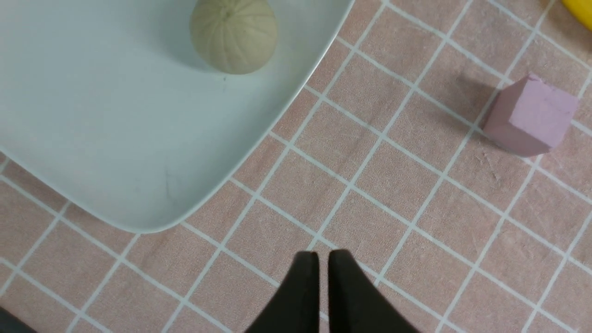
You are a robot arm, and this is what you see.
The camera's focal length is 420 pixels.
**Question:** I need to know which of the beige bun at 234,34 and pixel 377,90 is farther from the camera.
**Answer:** Pixel 377,90.

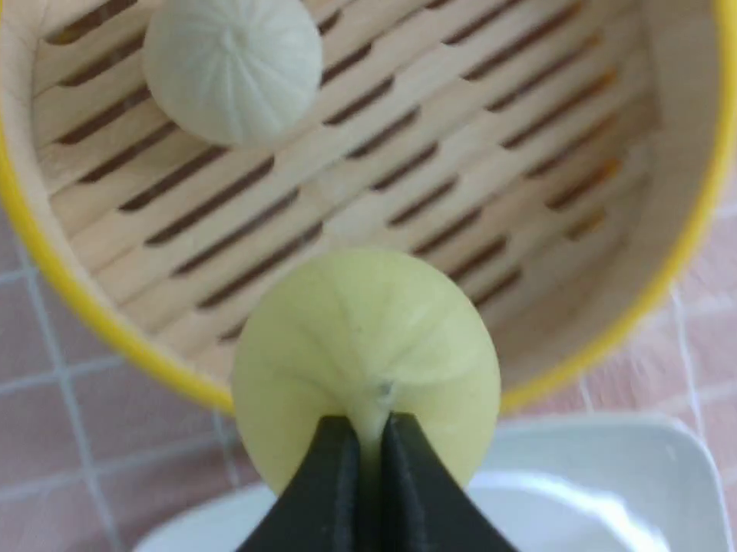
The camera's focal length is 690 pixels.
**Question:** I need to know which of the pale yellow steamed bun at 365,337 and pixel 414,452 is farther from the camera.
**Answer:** The pale yellow steamed bun at 365,337.

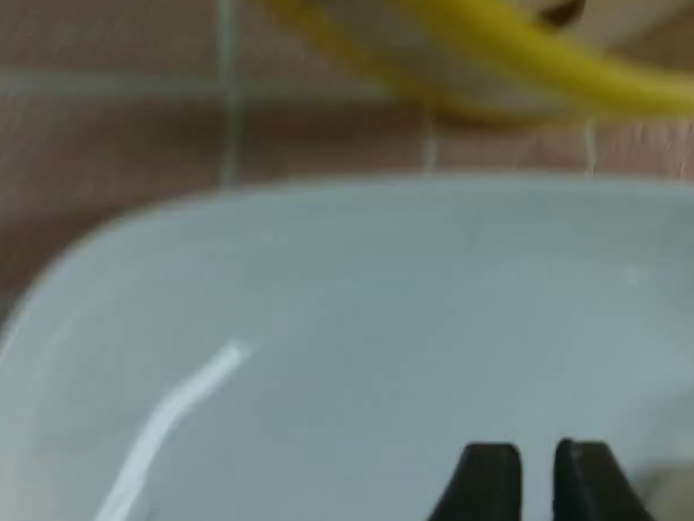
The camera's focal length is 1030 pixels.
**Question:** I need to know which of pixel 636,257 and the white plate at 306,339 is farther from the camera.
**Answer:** Pixel 636,257.

